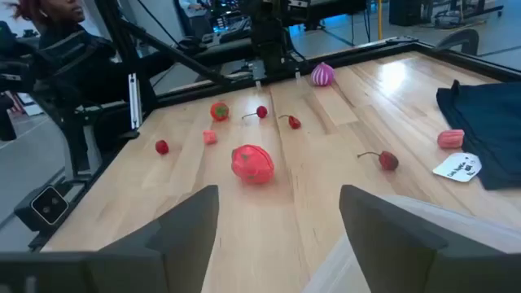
Prompt: In this image, should the gripper shift left or right to narrow the gap between itself and the red cherry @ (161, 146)?
Response: left

Prompt: To get to the red cherry, must the navy cloth @ (480, 108) move right or left in the picture?
Response: left

Prompt: Is the white tag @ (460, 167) placed to the left of the hand? Reply YES or NO.
Response: NO.

Prompt: To get the toy fruit @ (252, 163) over to the red cherry, would it have to move closer to the camera or farther from the camera?
Response: farther

Prompt: Image-space vertical direction needed to move the white tag onto the navy cloth @ (480, 108): up or down?
Response: up

Prompt: Is the navy cloth @ (480, 108) located up or down from the toy fruit @ (252, 163), as seen in the picture?
Response: up

Prompt: Compared with the toy fruit @ (252, 163), is the red cherry further right or left in the photo?
Response: left

